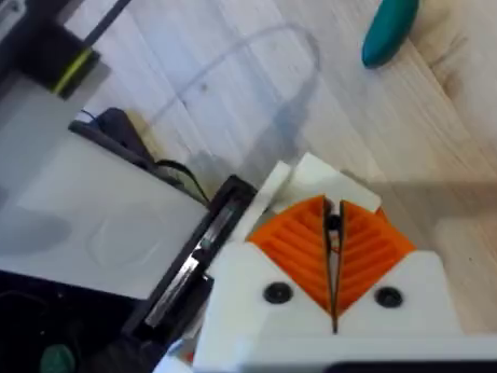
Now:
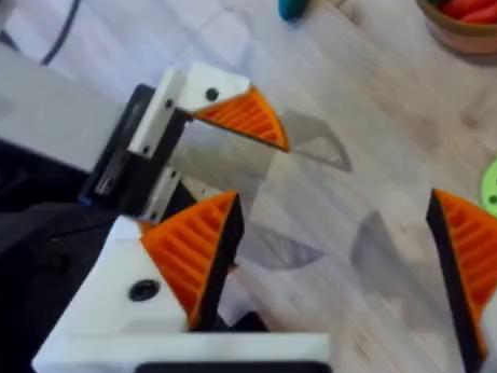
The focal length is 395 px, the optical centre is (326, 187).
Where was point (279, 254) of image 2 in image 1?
hidden
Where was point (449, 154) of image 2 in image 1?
out of view
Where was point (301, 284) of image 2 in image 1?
hidden
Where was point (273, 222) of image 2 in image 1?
hidden
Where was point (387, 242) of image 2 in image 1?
hidden
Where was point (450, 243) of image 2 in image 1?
on the gripper
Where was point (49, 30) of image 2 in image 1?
out of view
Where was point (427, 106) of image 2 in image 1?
out of view
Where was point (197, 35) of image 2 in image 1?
[245, 44]
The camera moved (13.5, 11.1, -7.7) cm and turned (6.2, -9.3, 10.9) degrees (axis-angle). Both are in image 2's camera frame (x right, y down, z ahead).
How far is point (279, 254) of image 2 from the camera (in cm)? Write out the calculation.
Match in image 1: hidden, so can't triangulate
Depth ≈ 46.6 cm
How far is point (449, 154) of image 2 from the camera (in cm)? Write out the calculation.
Match in image 1: out of view, so can't triangulate
Depth ≈ 41.7 cm
